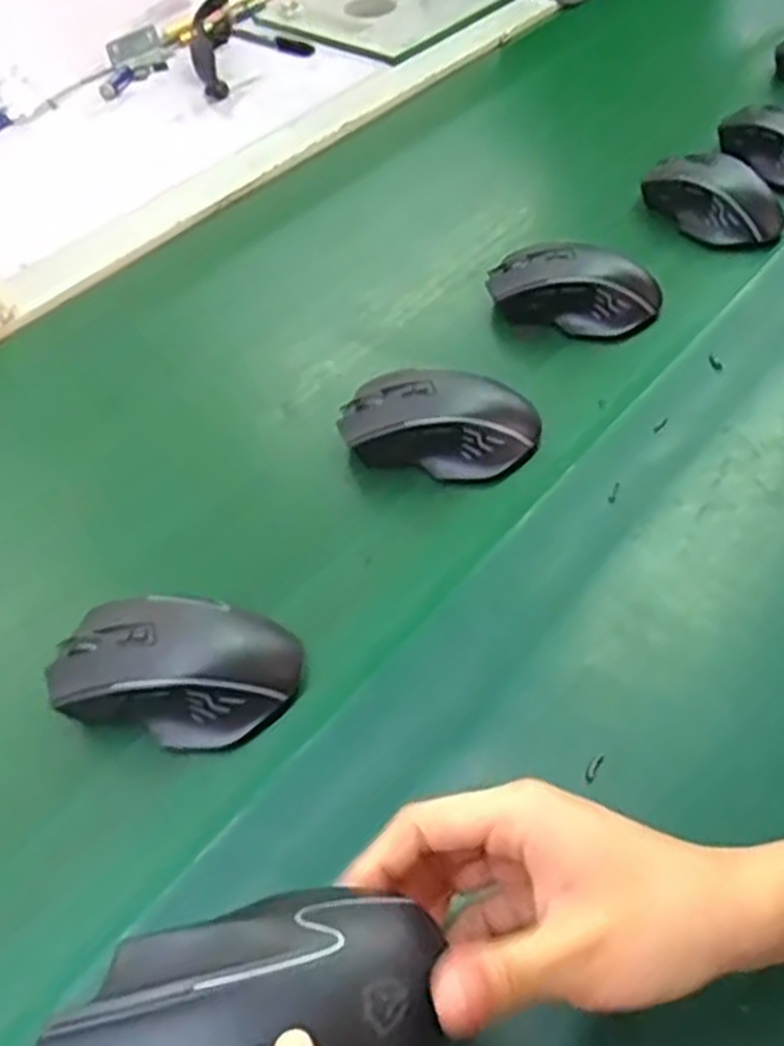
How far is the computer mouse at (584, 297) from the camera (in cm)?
60.9
